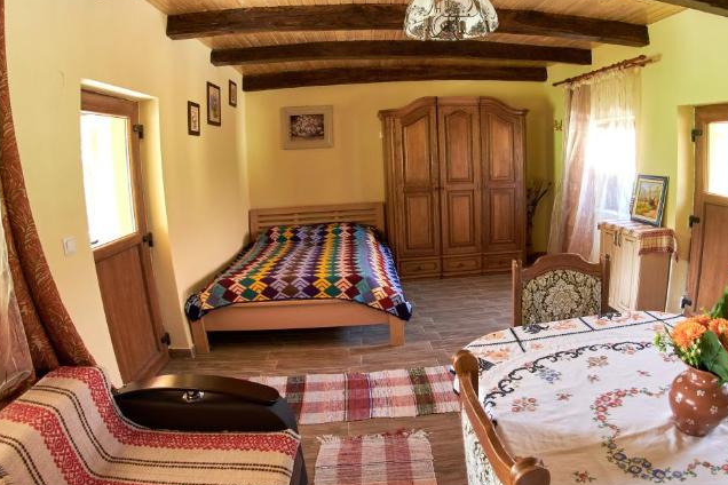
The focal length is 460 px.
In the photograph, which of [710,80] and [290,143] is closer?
[710,80]

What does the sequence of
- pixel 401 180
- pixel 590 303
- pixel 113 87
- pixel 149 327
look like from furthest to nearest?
pixel 401 180 > pixel 149 327 > pixel 113 87 > pixel 590 303

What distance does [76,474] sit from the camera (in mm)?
1539

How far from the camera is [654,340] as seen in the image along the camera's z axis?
5.13 ft

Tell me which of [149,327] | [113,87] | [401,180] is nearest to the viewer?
[113,87]

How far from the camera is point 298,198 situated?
5.53m

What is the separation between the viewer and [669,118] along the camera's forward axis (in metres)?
3.19

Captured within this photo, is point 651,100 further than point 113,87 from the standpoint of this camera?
Yes

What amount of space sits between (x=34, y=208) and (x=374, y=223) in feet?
12.1

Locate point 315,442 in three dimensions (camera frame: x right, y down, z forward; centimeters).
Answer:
(-21, 97, 240)

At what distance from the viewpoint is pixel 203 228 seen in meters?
3.94

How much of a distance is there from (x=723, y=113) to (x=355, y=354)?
3039 mm

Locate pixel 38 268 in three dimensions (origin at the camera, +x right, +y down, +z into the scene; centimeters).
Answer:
(-111, 8, 180)

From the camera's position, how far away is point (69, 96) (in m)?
2.25

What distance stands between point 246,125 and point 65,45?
10.6ft

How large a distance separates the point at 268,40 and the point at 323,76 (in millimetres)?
1192

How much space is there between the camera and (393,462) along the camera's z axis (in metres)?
2.18

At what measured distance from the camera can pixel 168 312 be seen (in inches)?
137

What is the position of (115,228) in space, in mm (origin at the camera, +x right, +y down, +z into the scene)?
(-1468, -104, 3044)

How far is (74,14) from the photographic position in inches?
88.5

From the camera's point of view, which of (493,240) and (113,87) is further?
(493,240)

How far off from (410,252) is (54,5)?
368 centimetres

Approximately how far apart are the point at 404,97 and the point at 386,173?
1.01m
